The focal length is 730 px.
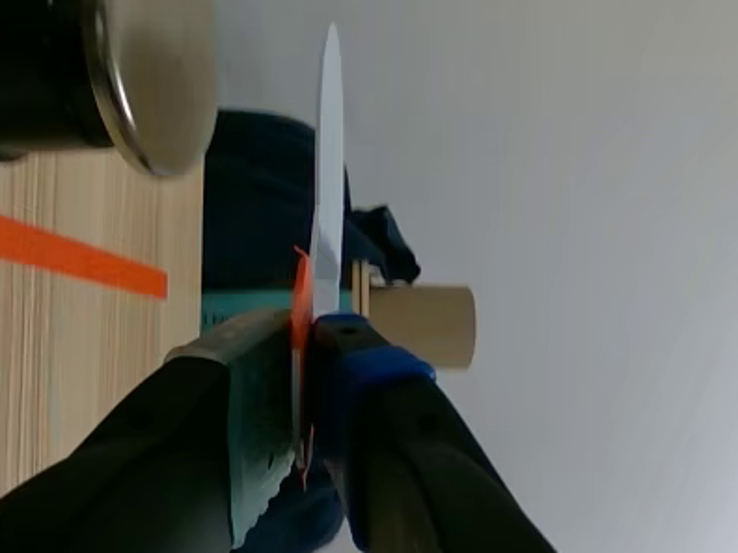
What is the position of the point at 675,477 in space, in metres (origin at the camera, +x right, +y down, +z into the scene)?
(0.573, 0.376, 1.331)

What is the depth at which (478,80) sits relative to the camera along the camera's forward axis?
924 mm

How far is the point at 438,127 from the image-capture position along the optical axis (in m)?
0.96

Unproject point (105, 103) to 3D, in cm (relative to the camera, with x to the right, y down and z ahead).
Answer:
(-4.3, -2.8, 12.2)

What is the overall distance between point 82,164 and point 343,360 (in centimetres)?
33.3

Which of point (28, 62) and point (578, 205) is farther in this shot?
point (578, 205)

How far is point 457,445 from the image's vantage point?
3.39 inches

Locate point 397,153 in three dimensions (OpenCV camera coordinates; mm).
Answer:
(39, -165, 994)

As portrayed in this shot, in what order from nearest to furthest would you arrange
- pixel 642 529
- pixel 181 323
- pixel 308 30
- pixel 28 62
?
pixel 28 62
pixel 181 323
pixel 308 30
pixel 642 529

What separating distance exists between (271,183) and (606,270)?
61.5cm

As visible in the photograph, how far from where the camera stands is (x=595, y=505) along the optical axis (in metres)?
1.42

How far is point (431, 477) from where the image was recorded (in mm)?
78

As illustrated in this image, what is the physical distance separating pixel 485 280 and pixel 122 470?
1049 mm

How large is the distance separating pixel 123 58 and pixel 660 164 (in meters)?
0.94

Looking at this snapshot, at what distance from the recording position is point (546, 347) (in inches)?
46.17

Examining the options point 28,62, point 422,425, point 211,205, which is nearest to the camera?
point 422,425

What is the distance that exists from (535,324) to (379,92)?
447 millimetres

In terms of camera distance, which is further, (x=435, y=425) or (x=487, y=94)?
(x=487, y=94)

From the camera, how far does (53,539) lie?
6.5 cm

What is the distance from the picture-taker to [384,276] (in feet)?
2.20

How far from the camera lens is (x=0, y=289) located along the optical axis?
322 millimetres

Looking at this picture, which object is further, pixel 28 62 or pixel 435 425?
pixel 28 62

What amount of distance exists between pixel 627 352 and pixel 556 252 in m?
0.23
